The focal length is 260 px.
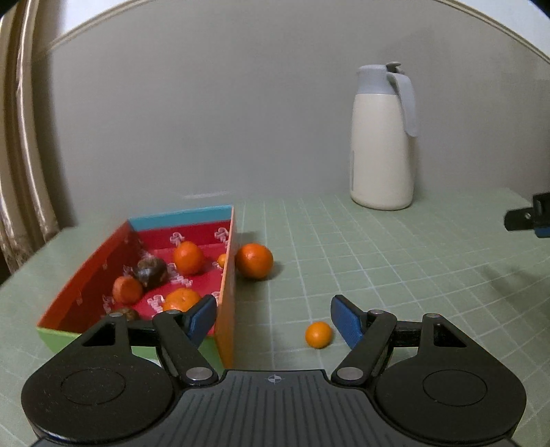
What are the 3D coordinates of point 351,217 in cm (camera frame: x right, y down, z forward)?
(13.1, -3.3, 42.1)

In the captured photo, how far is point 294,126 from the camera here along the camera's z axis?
0.496 m

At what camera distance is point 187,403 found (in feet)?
0.157

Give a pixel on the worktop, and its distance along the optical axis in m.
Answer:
[395,275], 0.268 m

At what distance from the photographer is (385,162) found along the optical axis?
1.299ft

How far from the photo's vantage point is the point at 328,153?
1.709ft

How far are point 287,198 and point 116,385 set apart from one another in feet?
1.641

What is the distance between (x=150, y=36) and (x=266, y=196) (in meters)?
0.468

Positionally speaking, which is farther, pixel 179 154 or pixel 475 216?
pixel 179 154

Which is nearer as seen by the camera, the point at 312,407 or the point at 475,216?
the point at 312,407

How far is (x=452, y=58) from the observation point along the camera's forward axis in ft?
1.313

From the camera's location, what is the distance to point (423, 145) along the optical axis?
1.658 ft

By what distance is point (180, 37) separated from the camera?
1.301 feet

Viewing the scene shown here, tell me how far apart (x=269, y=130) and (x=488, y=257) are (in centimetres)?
46.1

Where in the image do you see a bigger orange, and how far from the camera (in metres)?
(254, 260), 0.270 metres

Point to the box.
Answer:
[227, 309]

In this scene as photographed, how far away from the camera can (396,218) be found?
40.7cm

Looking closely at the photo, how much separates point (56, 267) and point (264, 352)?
40.1 cm

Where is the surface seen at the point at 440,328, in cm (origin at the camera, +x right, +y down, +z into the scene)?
(6.5, 3.6, 8.0)

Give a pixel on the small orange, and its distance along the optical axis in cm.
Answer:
[319,334], 18.8 cm

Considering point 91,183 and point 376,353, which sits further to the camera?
point 91,183
